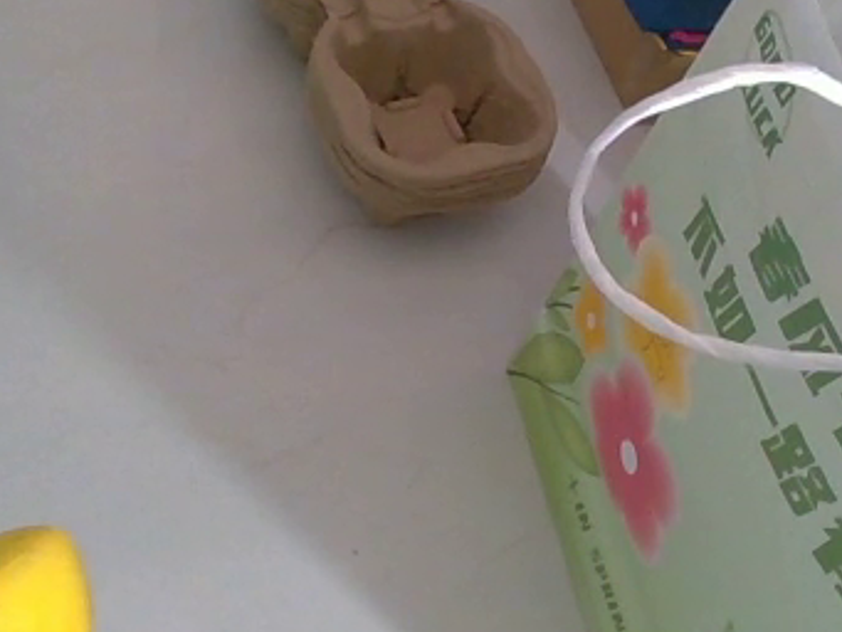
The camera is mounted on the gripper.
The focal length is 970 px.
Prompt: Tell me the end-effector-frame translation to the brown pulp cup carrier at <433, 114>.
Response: In the gripper frame, the offset from the fingertips to the brown pulp cup carrier at <433, 114> is 3.2 centimetres left, 9.4 centimetres down and 38.8 centimetres forward.

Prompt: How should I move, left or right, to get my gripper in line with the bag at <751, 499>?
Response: Horizontally, the bag at <751, 499> is offset from the gripper to the right.

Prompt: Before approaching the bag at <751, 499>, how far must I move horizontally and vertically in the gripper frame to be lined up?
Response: The alignment correction needed for the bag at <751, 499> in the gripper's frame is 6.9 centimetres right and 11.2 centimetres down.

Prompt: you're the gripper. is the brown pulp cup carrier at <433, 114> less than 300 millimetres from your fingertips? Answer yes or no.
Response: No

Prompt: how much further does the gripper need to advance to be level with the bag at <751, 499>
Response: The forward offset of the bag at <751, 499> from the gripper's fingertips along the gripper's axis is 13.5 centimetres.

